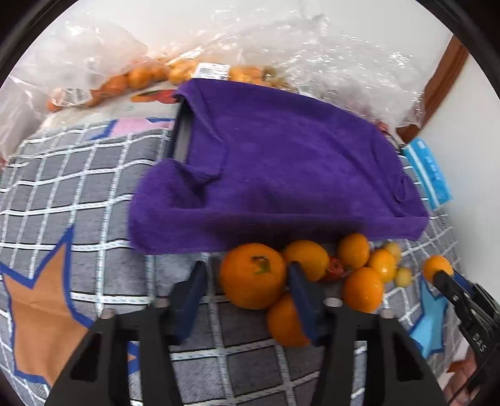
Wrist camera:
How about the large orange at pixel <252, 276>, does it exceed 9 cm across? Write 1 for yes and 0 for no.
0
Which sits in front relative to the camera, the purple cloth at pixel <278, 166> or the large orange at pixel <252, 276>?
large orange
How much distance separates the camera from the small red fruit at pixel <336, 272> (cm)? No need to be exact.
13
